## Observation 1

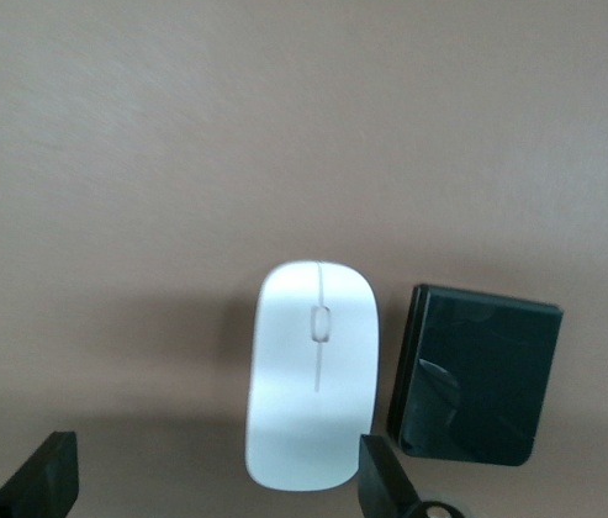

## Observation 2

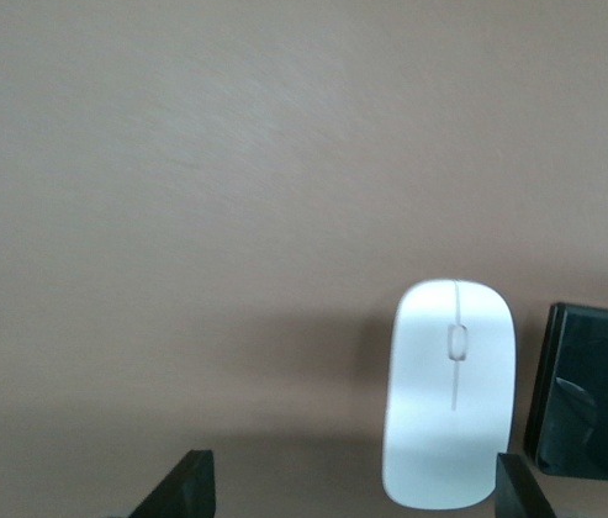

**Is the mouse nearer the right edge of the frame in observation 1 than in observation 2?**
no

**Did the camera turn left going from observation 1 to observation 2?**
yes

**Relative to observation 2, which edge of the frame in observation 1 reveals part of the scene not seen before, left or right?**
right

